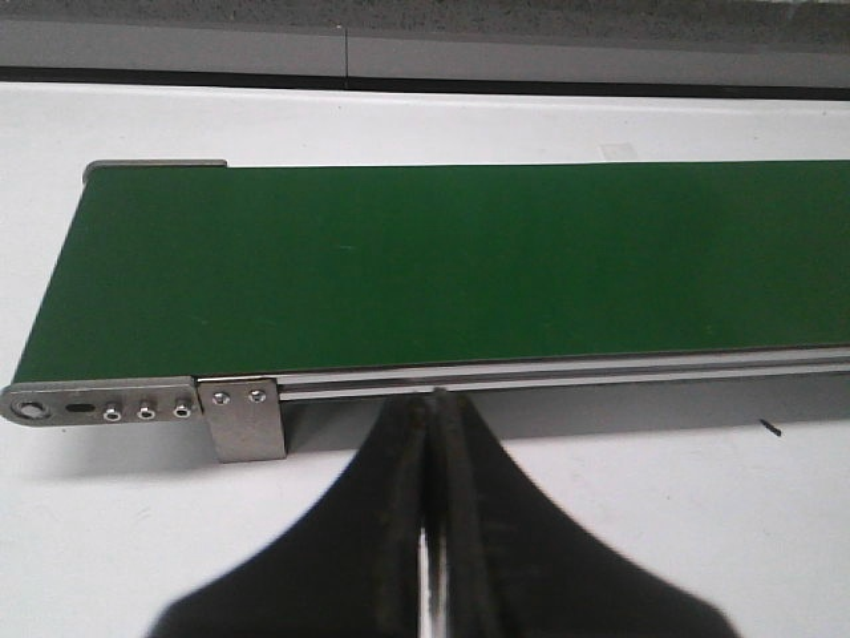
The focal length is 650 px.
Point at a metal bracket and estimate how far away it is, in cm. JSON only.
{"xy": [241, 406], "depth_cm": 29.8}
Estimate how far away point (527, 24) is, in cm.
55.6
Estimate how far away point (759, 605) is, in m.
0.306
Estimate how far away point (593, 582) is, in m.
0.064
